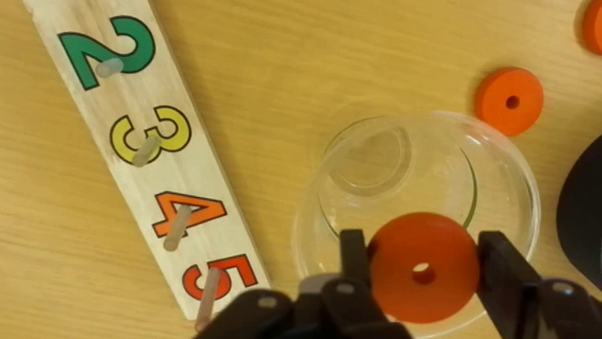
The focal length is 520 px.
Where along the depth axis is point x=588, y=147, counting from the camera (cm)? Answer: 30.1 cm
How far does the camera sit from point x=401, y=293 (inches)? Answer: 6.7 in
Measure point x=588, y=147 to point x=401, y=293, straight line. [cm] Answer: 19.7 cm
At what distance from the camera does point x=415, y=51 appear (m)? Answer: 0.279 m
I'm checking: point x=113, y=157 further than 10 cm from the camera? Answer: Yes
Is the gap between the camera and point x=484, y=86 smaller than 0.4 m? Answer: Yes
